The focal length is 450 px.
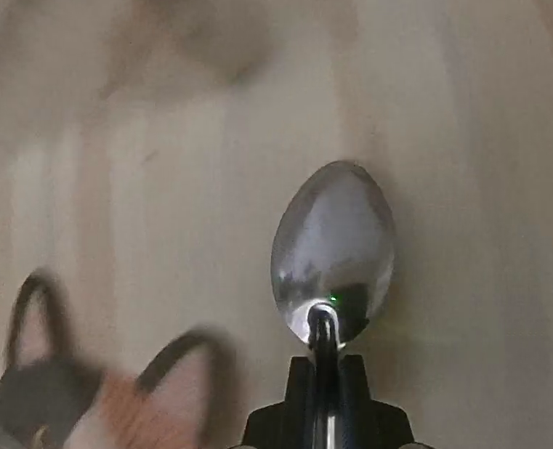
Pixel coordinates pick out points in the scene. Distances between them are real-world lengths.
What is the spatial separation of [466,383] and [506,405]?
0.055 feet

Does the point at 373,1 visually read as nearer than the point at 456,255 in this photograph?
No

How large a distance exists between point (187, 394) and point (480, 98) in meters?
0.14

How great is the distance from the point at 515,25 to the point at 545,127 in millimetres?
46

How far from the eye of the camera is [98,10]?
0.17m

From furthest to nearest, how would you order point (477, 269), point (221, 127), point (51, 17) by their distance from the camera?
1. point (51, 17)
2. point (221, 127)
3. point (477, 269)

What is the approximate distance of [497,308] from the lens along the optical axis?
12.8 centimetres

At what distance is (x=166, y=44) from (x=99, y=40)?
0.111 ft

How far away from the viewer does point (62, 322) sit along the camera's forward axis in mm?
148

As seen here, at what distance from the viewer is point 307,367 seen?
0.11m

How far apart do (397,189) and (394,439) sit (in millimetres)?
84

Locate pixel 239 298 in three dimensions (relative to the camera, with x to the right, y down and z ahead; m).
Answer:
(-0.012, 0.023, 0.141)

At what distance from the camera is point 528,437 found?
0.12m

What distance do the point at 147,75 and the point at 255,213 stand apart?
0.07 m

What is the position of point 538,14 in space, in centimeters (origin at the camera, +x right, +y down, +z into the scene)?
(10.5, -8.9, 14.6)

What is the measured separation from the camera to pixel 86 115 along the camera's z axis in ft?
0.53

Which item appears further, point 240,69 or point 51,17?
point 51,17

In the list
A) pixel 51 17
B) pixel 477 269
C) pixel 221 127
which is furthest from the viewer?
pixel 51 17

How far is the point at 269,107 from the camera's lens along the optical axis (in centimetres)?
15.2

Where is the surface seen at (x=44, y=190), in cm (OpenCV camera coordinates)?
(-9.2, -1.4, 15.9)

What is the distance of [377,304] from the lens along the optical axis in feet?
0.42

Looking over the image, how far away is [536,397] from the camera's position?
0.396 ft

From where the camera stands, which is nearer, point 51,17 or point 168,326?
point 168,326
